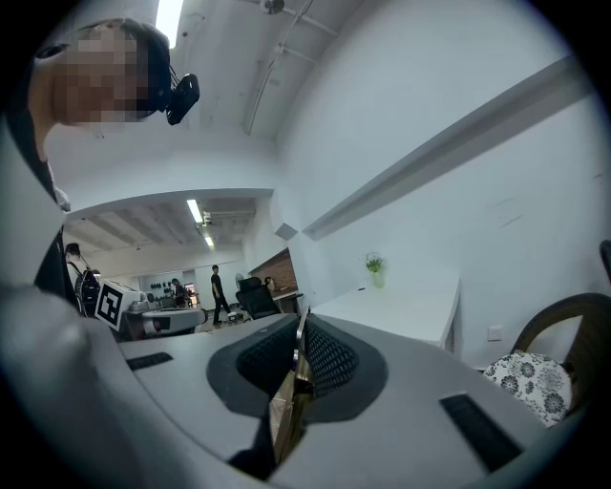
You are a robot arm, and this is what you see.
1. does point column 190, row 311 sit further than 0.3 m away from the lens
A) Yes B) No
B
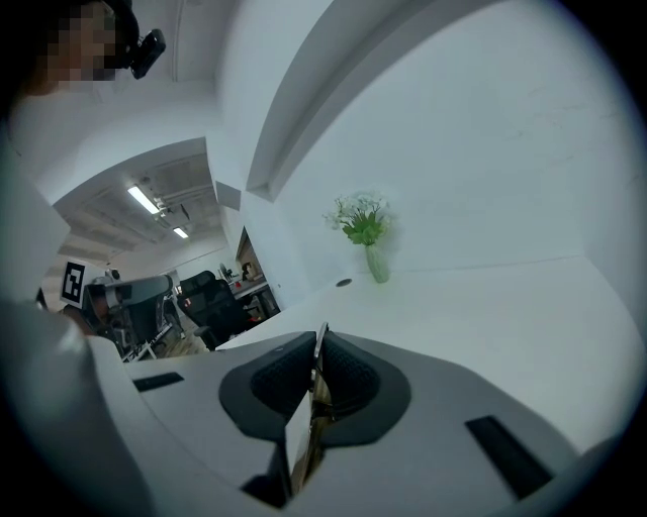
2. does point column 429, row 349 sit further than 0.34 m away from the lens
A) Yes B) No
B
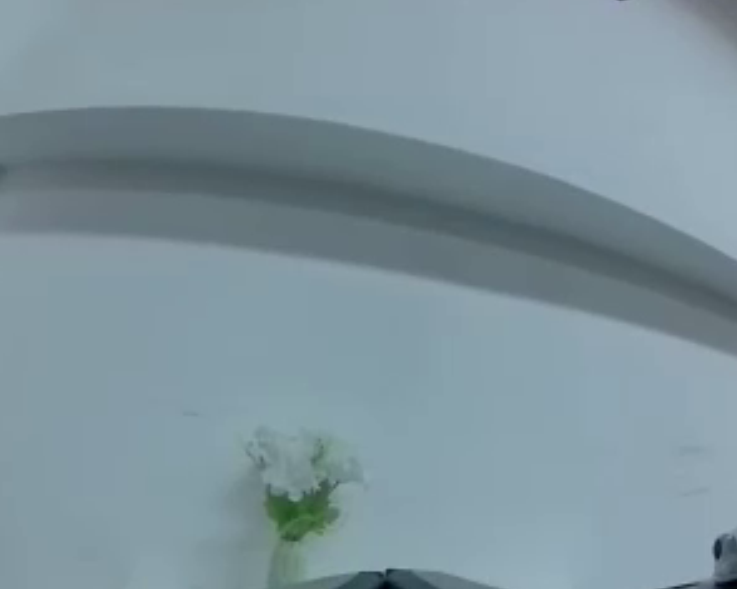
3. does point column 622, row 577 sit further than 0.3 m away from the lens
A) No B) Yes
B
